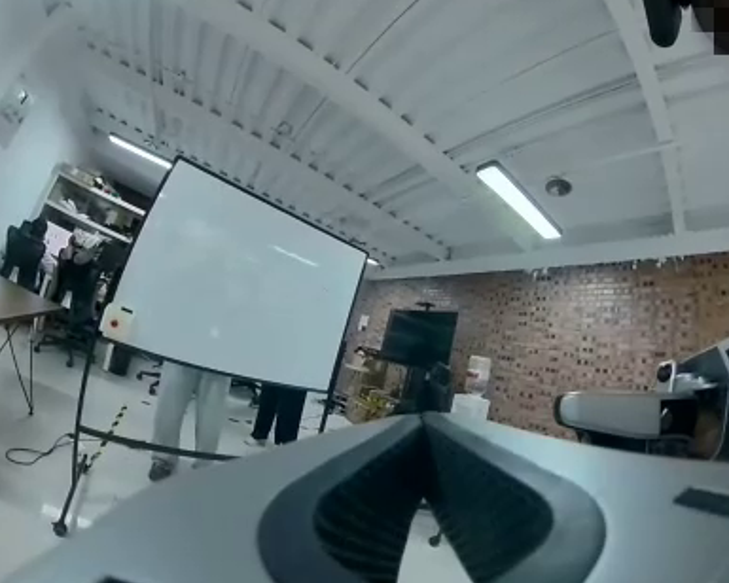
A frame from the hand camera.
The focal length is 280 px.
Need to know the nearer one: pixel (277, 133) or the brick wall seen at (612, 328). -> brick wall seen at (612, 328)
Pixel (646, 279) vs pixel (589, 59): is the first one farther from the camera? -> Yes
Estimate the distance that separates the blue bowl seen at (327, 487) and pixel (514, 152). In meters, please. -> No blue bowl in view
